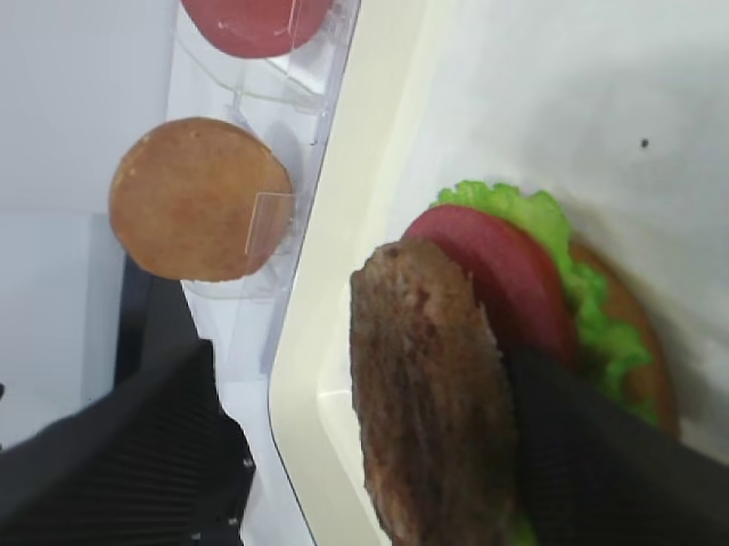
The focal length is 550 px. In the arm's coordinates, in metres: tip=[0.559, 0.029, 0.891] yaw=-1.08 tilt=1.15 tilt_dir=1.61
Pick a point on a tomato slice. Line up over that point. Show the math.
Tomato slice: pixel (501, 279)
Where the gripper would land: (417, 365)
Error right in the picture ≈ 0.004 m
Error up in the picture ≈ 0.020 m
Picture right, in the arm's axes = (cos(yaw), sin(yaw)) = (cos(-1.08), sin(-1.08)) = (0.471, -0.882)
Picture up, in the arm's axes = (-sin(yaw), cos(yaw)) = (0.882, 0.471)
Move = error right × picture right + error up × picture up = 0.004 × (0.471, -0.882) + 0.020 × (0.882, 0.471) = (0.020, 0.006) m
New position = tip + move = (0.559, 0.029) + (0.020, 0.006) = (0.579, 0.035) m
Length of the move = √(0.020² + 0.006²) = 0.021 m
Lined up before the move (within 0.02 m)? 0.021 ≥ 0.02, so no
